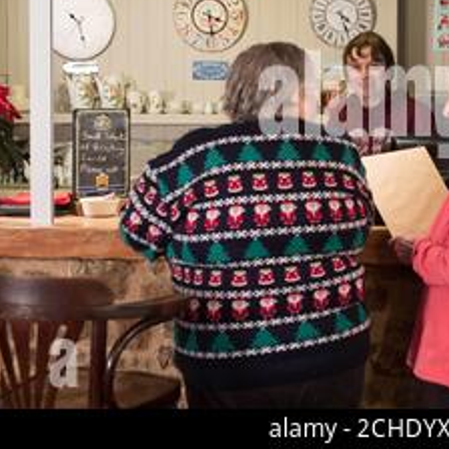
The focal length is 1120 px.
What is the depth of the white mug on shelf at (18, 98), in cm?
738.5
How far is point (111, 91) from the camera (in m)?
7.430
